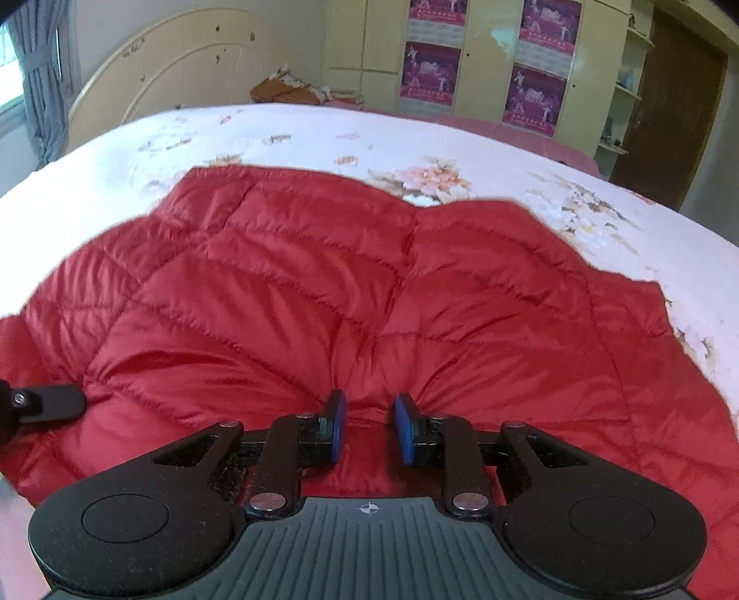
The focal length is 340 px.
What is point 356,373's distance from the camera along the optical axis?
0.504ft

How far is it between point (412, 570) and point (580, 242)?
1.171 feet

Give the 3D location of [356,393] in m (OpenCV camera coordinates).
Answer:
(-0.008, 0.031, 0.148)

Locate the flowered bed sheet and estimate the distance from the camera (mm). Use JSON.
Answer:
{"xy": [578, 185], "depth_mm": 445}

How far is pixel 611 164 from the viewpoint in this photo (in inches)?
81.96

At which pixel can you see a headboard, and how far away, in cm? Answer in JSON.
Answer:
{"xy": [185, 79], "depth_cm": 96.3}

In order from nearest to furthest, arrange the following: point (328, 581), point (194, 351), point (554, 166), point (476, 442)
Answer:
point (328, 581)
point (476, 442)
point (194, 351)
point (554, 166)

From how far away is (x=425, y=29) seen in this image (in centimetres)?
158.4

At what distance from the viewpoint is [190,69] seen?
0.962m

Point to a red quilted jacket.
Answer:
(370, 286)

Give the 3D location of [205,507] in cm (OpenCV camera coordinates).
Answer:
(-3.2, 3.5, 5.3)

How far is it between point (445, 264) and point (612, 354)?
126 millimetres

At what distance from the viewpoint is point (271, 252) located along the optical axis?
211 mm

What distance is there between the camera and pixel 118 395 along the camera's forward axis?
4.91 inches

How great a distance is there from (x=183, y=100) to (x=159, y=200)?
3.831 feet

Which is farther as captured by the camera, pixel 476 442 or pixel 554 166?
pixel 554 166

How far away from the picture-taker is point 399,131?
1.594ft

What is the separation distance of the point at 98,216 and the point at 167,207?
121mm

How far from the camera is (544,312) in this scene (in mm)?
203

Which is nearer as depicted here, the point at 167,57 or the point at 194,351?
the point at 194,351
